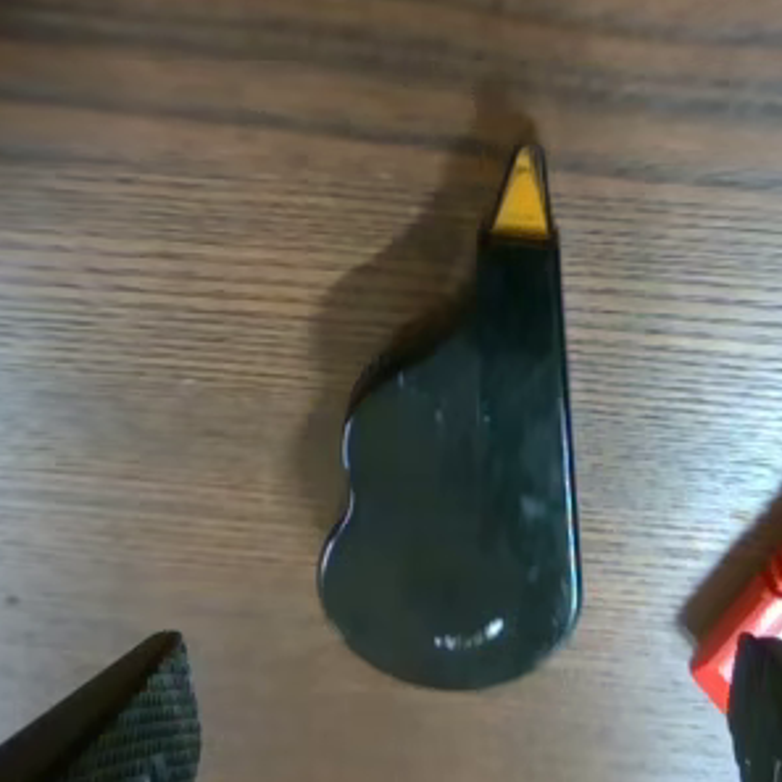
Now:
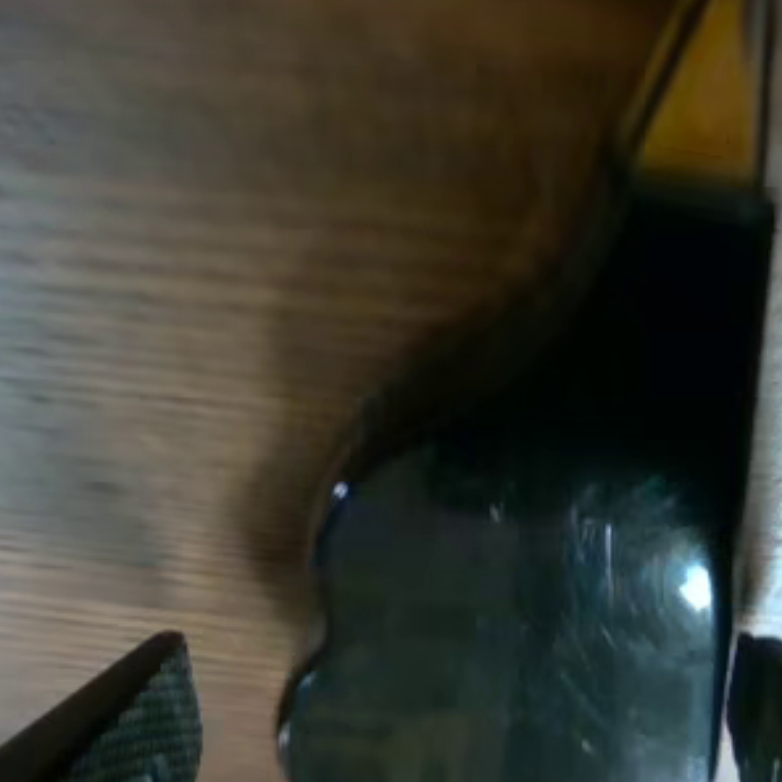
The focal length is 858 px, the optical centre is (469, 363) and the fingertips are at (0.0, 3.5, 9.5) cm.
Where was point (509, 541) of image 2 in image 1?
[446, 433]
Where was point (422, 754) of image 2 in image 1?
[404, 583]
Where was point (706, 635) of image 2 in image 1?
[559, 491]
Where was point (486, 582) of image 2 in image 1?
[437, 465]
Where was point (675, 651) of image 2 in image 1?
[542, 503]
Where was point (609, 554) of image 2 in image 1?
[501, 440]
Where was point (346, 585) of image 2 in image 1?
[359, 471]
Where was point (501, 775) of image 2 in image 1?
[452, 597]
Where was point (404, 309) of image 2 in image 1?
[390, 315]
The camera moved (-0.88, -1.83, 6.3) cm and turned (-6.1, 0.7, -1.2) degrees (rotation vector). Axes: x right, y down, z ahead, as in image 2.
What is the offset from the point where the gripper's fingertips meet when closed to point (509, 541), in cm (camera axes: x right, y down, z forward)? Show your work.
Same point in image 1: (446, 433)
Lens distortion: small
Without the rotation = (446, 433) rotated by (6.1, -0.7, 1.2) degrees = (435, 341)
Shift in y = 341 - 541 = -200 px
Pixels from centre = 341 - 363 = -22 px
Depth = (focal length · move down - pixels from centre · move ahead) / shift = (858 · (-1.83) - (-22) · 6.3) / (-200) = (-1570.14 - (-138.6)) / (-200) = -1431.54 / (-200) = 7.2 cm
Right of the camera = (x - centre x) · depth / focal length = (509 - 469) · 7.2 / 858 = 0.3 cm
Down from the camera = (y - centre y) · depth / focal length = (541 - 363) · 7.2 / 858 = 1.5 cm
From the fingertips = (right, down, depth) - fingertips = (0.3, 1.5, 7.2) - (0.0, 3.5, 9.5) = (0.3, -2.0, -2.3) cm
Would closing now pinch that exact spot? no
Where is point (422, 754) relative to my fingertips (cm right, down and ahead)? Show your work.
Same point in image 1: (404, 583)
Lens distortion: small
Without the rotation = (404, 583) rotated by (6.1, -0.7, 1.2) degrees = (391, 487)
Shift in y = 487 - 754 = -267 px
Pixels from centre = 487 - 363 = 124 px
Depth = (focal length · move down - pixels from centre · move ahead) / shift = (858 · (-1.83) - 124 · 6.3) / (-267) = (-1570.14 - 781.2) / (-267) = -2351.34 / (-267) = 8.8 cm
Right of the camera = (x - centre x) · depth / focal length = (422 - 469) · 8.8 / 858 = -0.5 cm
Down from the camera = (y - centre y) · depth / focal length = (754 - 363) · 8.8 / 858 = 4.0 cm
From the fingertips = (right, down, depth) - fingertips = (-0.5, 4.0, 8.8) - (0.0, 3.5, 9.5) = (-0.5, 0.5, -0.7) cm
Would closing now pinch that exact spot? yes
